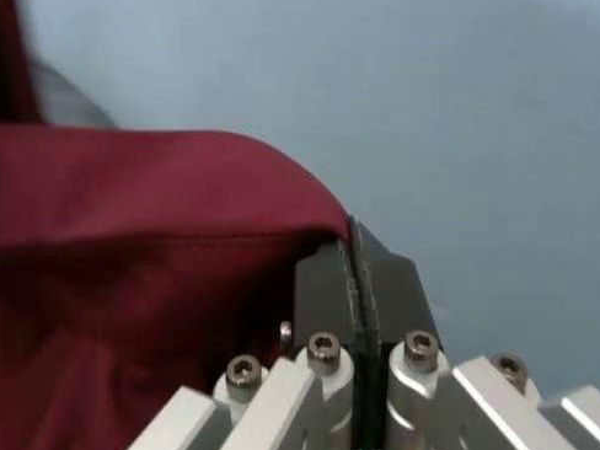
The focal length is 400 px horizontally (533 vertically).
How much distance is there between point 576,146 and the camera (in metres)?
0.350

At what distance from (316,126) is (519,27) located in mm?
224

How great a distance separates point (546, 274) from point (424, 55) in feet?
0.671

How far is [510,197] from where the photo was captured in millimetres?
389

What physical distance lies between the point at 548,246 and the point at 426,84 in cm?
17.1

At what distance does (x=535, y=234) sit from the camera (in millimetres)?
384

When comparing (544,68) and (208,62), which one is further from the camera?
(208,62)

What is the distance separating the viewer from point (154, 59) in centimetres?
61.2

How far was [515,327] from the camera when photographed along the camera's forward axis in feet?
1.361

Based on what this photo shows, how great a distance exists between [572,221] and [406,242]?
0.163 metres

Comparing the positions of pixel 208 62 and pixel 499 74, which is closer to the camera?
pixel 499 74

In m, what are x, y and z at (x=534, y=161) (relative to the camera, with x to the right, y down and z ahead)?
(0.222, -0.045, 0.371)

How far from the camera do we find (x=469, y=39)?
0.380 metres

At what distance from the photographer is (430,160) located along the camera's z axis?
0.423 meters

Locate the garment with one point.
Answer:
(116, 239)

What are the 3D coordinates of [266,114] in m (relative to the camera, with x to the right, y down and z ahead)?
(-0.044, -0.107, 0.523)

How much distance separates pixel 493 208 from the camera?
400 millimetres
